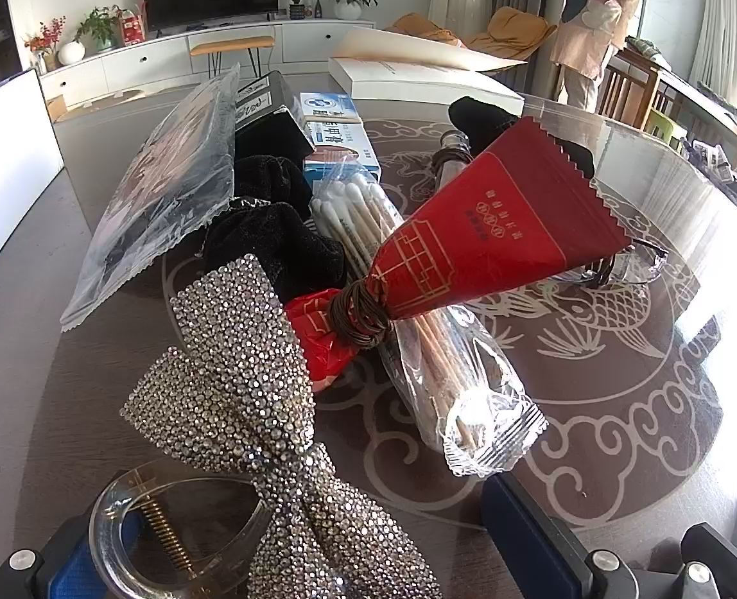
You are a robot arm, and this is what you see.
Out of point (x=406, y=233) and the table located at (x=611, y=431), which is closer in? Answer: point (x=406, y=233)
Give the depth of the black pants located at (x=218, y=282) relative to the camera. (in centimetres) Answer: no black pants visible
